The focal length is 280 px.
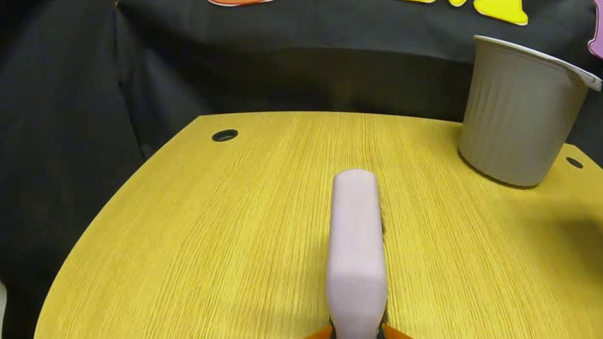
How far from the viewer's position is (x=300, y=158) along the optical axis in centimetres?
43.6

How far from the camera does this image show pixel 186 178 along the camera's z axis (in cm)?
41.4

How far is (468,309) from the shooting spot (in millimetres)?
180

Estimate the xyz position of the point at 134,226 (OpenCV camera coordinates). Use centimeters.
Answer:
(-23.5, 7.3, 32.2)

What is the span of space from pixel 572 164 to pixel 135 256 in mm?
852

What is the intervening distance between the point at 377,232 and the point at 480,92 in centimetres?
34.5

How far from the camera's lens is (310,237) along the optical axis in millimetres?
282

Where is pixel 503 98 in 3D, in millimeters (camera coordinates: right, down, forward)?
(269, -130, 299)

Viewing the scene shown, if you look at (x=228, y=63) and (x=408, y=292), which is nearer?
(x=408, y=292)

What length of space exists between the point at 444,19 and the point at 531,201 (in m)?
0.507

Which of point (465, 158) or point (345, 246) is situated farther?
point (465, 158)

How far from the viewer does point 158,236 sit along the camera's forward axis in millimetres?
301

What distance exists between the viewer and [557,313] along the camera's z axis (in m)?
0.144

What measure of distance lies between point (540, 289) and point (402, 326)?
0.550 ft

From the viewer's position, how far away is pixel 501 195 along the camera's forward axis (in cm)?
32.4

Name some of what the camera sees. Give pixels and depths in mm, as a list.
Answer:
- counter (200, 264): 259 mm

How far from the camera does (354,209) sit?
16.4cm

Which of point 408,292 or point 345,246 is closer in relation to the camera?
point 345,246
